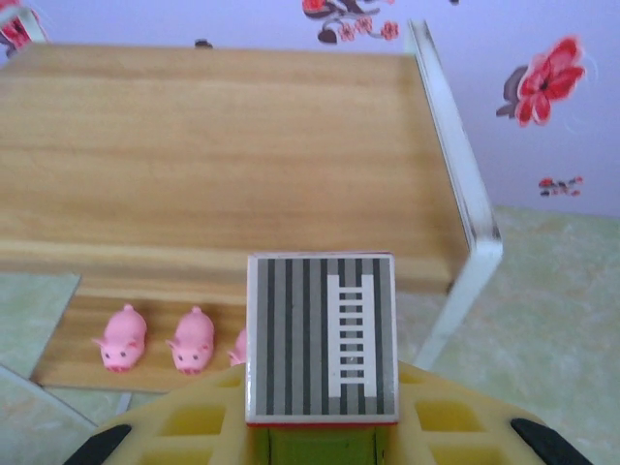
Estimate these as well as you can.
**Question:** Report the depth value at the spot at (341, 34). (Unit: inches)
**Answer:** roughly 18.7 inches

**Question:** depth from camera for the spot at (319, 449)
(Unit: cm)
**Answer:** roughly 6.9 centimetres

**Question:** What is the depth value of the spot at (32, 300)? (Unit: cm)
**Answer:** roughly 51.5 centimetres

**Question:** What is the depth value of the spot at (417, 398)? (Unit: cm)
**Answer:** roughly 7.1 centimetres

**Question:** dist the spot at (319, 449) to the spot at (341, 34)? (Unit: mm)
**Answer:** roughly 500 millimetres

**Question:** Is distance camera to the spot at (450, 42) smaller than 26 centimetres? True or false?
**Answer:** false

